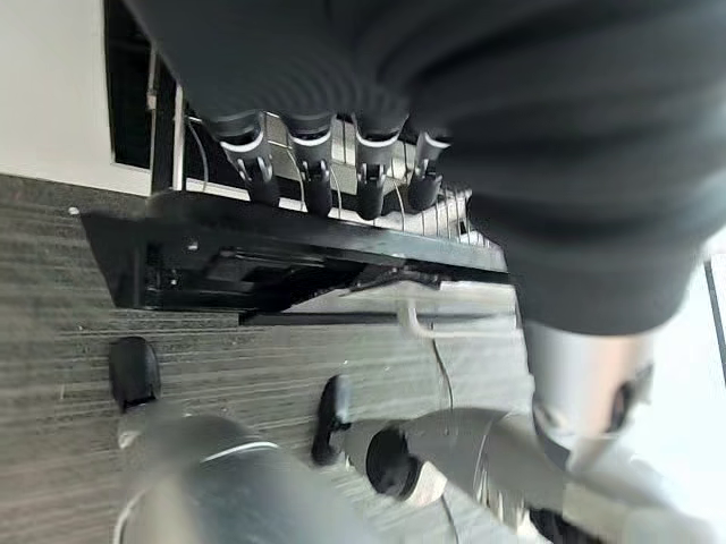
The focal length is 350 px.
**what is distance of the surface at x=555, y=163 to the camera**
The surface at x=555, y=163 sits about 2.1 in away.

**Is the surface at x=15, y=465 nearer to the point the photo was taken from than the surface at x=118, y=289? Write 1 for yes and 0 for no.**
0

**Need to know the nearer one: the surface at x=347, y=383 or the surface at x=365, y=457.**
The surface at x=365, y=457 is the nearer one.

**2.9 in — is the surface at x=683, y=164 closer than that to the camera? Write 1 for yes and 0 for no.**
1

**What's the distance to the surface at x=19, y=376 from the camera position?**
Close to 20.9 in.

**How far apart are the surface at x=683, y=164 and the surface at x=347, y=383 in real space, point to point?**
Just about 32.3 in.

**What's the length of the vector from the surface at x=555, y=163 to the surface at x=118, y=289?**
Somewhere around 8.3 in.

